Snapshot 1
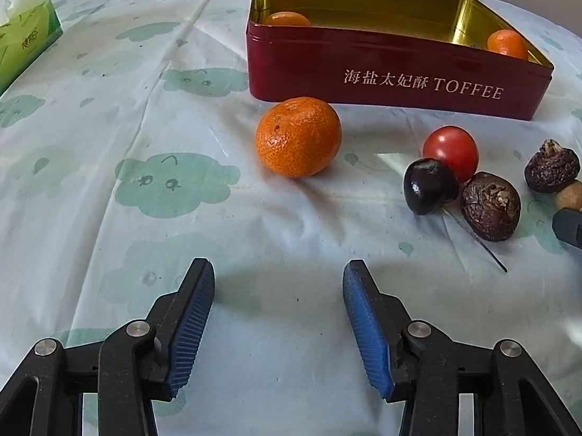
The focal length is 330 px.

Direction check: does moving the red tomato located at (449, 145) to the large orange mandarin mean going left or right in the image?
Left

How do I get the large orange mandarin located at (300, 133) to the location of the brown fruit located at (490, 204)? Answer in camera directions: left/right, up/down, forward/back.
Right 3.5 inches, down 1.3 inches, back 0.5 inches

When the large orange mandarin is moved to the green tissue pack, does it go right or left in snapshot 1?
Left

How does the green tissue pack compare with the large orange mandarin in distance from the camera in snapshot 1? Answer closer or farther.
Farther

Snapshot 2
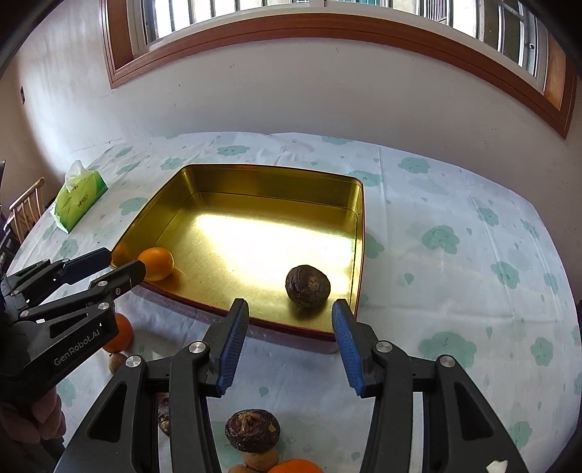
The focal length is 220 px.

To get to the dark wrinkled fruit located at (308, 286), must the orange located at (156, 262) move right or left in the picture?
Right

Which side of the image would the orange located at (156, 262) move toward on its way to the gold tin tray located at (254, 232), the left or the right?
Right

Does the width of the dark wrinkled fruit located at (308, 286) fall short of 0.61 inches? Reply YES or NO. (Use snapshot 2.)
NO

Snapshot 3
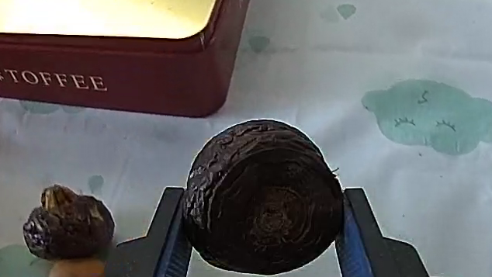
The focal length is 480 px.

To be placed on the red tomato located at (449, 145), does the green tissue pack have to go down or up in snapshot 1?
Down

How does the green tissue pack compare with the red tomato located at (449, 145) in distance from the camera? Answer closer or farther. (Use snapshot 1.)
Farther

